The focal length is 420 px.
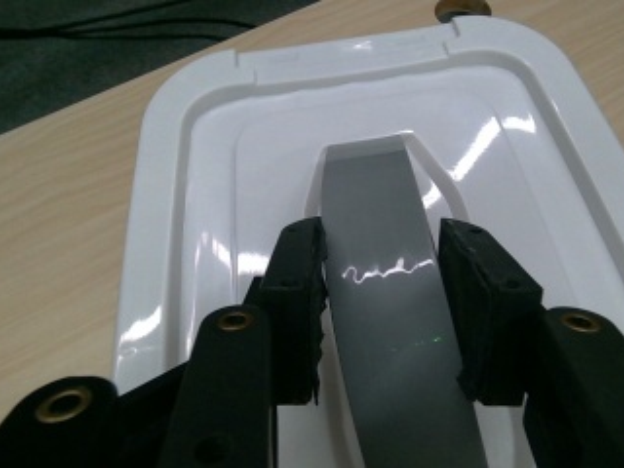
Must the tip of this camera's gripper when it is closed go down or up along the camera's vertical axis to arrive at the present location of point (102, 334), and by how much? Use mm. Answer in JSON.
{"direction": "down", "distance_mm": 55}

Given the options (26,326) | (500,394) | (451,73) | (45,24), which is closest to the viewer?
(500,394)

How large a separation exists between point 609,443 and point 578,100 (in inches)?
6.84

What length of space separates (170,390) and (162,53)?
1.442 meters

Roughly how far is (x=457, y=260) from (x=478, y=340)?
0.060 ft

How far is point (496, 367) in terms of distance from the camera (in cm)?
7.6

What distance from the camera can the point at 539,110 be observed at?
176 millimetres

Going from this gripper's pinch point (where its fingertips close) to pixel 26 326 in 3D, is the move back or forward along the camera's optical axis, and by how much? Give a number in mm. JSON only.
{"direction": "forward", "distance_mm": 167}

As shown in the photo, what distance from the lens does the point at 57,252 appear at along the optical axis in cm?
30.1

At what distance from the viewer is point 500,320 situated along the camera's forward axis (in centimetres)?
7.3

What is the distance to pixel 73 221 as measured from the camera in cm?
31.2

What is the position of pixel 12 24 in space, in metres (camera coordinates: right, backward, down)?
(-0.982, -1.469, -0.691)

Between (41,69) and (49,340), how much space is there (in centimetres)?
138.8

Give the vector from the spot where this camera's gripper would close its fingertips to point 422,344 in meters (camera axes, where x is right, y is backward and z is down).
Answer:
(0.004, 0.026, 0.015)

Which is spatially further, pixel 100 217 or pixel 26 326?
pixel 100 217

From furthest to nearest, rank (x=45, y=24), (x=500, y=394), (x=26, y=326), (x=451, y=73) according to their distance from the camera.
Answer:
1. (x=45, y=24)
2. (x=26, y=326)
3. (x=451, y=73)
4. (x=500, y=394)

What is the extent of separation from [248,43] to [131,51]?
1154 mm

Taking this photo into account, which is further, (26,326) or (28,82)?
(28,82)

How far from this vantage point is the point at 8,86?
1334 mm

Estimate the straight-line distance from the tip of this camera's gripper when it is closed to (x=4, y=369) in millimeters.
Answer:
268

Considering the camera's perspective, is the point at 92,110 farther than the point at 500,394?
Yes

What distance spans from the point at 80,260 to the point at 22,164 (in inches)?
4.26

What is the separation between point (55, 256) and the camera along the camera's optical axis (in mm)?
300

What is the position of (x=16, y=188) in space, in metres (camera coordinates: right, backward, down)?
(-0.220, -0.332, -0.034)

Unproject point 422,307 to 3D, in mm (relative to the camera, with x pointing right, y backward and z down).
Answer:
(24, -89, 16)

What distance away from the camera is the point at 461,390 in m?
0.082

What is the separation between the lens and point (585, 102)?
0.176 metres
